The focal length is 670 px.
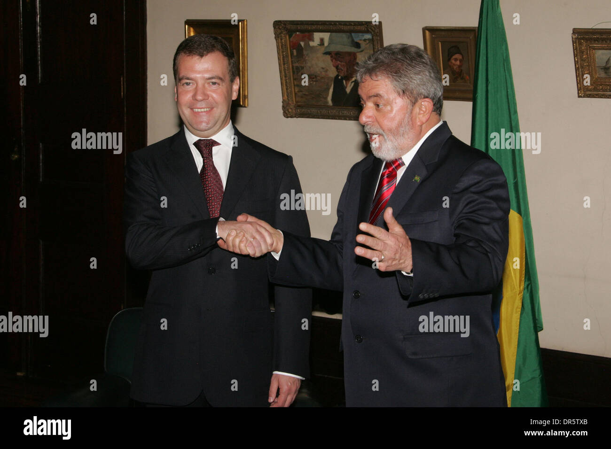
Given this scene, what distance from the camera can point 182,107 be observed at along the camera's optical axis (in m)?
2.53

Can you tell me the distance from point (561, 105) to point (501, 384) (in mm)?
2121

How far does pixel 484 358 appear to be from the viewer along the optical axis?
223cm

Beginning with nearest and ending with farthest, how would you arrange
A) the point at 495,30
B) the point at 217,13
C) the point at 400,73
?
the point at 400,73 → the point at 495,30 → the point at 217,13

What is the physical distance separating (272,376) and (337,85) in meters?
2.36

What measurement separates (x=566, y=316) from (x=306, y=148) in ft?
6.43

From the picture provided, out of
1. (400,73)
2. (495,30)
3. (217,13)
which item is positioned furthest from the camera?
(217,13)

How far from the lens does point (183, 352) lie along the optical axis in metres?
2.47

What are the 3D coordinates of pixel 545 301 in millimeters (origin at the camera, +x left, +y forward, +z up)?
(-1436, 3988, -460)

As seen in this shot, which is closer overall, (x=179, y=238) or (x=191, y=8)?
(x=179, y=238)

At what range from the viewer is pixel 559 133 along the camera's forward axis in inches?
151

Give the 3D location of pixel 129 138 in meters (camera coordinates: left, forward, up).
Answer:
(1.29, 4.87, 0.63)

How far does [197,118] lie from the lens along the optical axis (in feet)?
8.28

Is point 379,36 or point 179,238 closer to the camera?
point 179,238

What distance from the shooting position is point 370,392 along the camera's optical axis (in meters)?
2.30

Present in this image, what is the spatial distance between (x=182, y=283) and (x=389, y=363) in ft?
2.71

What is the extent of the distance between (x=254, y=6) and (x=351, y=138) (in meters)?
1.13

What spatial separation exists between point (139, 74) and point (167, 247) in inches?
111

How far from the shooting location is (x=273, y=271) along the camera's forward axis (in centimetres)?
245

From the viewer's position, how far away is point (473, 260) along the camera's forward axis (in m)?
2.02

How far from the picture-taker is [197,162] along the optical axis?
2.62 meters

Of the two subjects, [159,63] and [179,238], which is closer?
[179,238]

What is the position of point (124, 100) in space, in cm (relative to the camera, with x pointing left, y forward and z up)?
(131, 483, 90)
